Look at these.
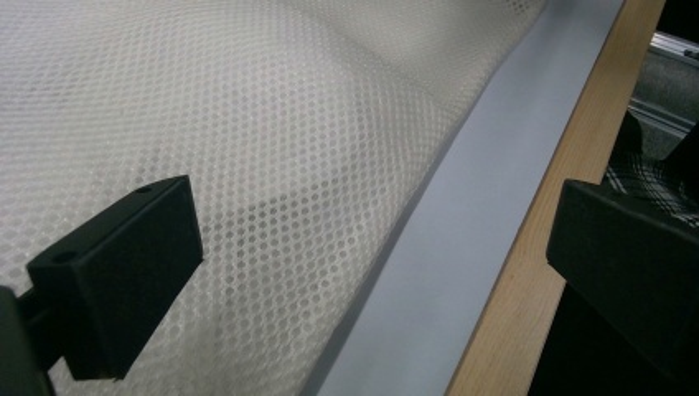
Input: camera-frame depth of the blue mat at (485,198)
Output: 17.4 cm
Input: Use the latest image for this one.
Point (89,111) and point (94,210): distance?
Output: 4.9 cm
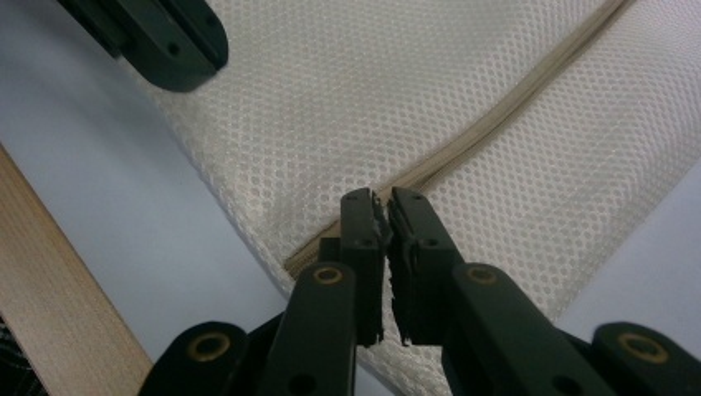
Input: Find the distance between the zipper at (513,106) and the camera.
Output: 15.4 cm
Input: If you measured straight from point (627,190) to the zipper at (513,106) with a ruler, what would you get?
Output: 5.8 cm
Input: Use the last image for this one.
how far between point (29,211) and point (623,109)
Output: 25.4 cm
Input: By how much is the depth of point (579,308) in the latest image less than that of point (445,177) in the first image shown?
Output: 4.1 cm
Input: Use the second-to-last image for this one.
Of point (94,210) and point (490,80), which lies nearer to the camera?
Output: point (94,210)
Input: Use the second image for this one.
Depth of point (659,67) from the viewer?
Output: 17.9 cm
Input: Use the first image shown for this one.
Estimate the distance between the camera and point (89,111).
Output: 14.6 cm
